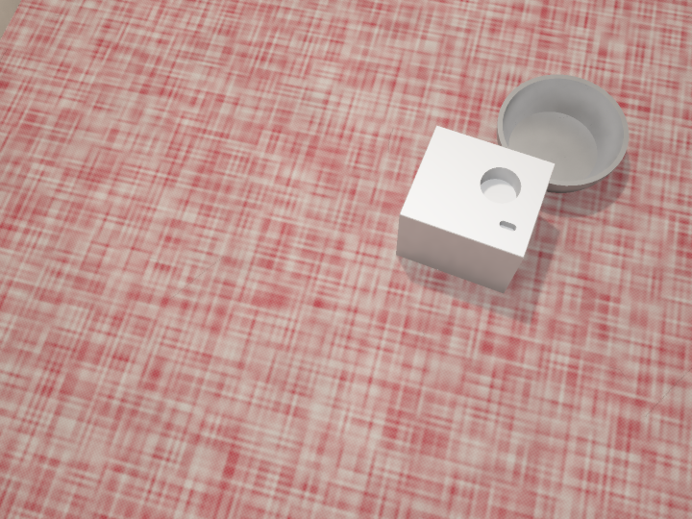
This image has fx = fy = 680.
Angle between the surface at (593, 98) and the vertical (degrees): 11
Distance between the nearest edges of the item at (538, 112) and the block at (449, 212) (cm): 0.6
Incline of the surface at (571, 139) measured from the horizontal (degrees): 0
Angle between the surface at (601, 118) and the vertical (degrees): 21
